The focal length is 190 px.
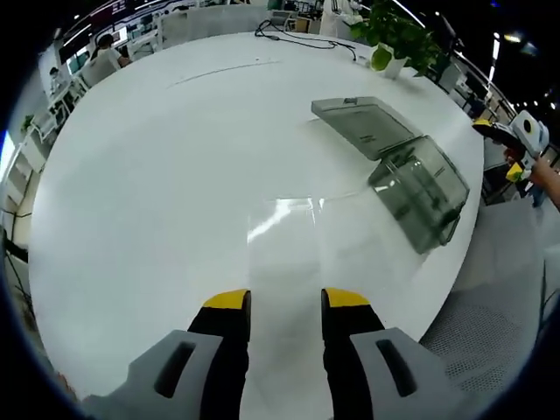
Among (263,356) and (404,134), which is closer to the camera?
(263,356)

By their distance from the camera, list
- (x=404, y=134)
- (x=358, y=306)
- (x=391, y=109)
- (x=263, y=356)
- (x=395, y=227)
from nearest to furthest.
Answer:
(x=358, y=306)
(x=263, y=356)
(x=395, y=227)
(x=404, y=134)
(x=391, y=109)

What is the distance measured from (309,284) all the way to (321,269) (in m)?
0.017

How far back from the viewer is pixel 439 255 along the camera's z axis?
17.0 centimetres

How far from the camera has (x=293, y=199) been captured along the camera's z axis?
177 millimetres

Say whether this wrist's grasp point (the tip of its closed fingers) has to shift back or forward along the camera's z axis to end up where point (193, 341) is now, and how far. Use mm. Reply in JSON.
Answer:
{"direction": "back", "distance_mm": 62}

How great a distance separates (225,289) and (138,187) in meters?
0.149

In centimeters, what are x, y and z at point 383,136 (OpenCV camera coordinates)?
(13.3, -9.6, 20.8)

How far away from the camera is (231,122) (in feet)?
0.719

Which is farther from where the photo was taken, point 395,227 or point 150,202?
point 395,227

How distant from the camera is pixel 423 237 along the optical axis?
0.151 metres

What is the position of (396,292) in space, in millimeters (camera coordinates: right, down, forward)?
(113, 84, 145)

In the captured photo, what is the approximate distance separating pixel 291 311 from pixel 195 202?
0.130m

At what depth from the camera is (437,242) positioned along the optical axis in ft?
0.438

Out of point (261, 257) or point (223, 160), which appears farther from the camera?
point (223, 160)

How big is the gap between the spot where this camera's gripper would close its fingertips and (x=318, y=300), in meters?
0.037

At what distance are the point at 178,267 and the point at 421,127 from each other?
51.6cm

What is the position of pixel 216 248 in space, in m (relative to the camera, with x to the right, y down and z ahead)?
(-0.057, 0.034, 0.146)

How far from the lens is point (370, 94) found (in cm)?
33.4

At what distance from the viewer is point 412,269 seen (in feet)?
0.518

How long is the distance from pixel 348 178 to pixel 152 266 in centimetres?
22.2

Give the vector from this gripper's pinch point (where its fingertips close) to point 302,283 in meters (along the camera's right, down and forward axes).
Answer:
(0.011, 0.003, 0.027)

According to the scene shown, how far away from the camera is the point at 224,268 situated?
0.458ft

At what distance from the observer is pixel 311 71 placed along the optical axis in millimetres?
347

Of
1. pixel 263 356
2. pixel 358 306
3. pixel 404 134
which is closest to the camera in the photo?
pixel 358 306

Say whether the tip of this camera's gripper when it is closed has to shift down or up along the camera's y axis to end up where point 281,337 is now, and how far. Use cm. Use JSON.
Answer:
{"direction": "down", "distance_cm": 4.3}

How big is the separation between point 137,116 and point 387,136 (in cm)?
40.3
